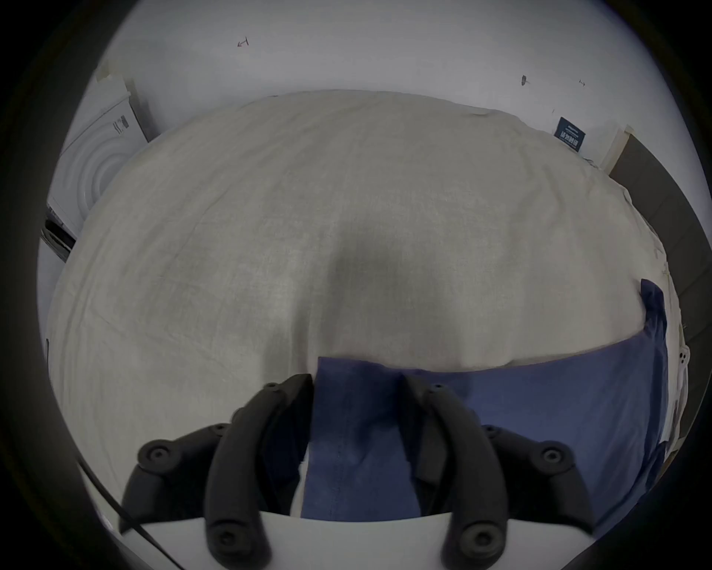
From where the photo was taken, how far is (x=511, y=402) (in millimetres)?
106

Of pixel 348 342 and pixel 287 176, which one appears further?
pixel 287 176

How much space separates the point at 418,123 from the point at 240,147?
295 mm

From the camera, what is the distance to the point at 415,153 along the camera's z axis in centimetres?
21.6

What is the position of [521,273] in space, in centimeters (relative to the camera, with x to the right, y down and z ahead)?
(13.5, -1.0, 13.8)

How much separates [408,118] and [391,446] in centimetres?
44.3

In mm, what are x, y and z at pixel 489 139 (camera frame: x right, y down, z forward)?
(242, -266, 271)

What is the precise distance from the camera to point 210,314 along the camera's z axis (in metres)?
0.125

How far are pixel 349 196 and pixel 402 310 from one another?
11.0cm

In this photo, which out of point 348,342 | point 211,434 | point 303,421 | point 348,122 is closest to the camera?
point 211,434

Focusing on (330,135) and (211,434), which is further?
(330,135)

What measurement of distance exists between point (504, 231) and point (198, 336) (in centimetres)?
26.4

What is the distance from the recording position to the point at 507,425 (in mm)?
99

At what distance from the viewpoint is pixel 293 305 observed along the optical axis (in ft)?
0.420

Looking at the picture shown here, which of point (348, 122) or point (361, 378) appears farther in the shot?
point (348, 122)

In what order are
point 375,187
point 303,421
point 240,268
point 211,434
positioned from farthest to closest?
point 375,187 → point 240,268 → point 303,421 → point 211,434

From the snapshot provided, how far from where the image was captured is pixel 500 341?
0.115m

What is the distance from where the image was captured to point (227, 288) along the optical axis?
0.440ft

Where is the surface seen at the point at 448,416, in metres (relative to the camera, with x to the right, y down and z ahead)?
(0.035, 0.050, 0.066)

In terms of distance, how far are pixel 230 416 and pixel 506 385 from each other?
18.1 cm

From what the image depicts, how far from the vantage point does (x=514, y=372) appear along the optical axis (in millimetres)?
113

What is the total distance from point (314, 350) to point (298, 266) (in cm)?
5.9

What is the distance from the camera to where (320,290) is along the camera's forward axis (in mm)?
132
